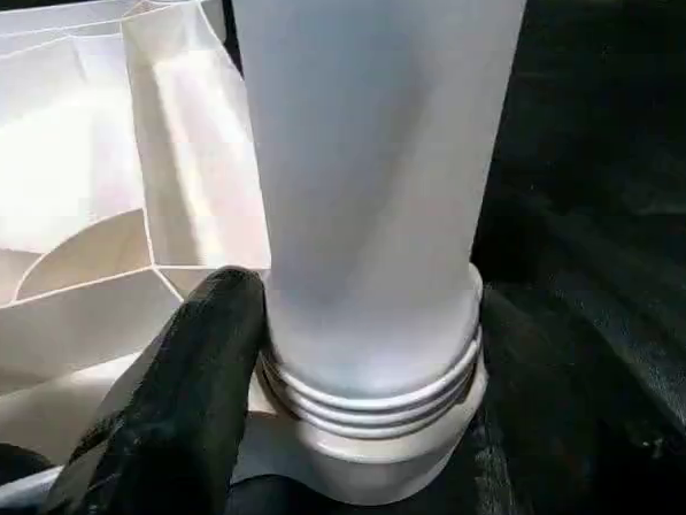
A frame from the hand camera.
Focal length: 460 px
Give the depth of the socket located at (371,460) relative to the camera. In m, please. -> 0.08 meters.
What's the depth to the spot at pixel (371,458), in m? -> 0.08 meters.
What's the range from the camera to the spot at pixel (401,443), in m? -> 0.08 meters.
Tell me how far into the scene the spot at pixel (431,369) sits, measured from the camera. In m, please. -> 0.07 meters.
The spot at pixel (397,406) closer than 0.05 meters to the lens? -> No.
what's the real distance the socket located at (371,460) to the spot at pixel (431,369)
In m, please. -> 0.02 meters.
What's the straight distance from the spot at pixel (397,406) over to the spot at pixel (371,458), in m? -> 0.01 meters.
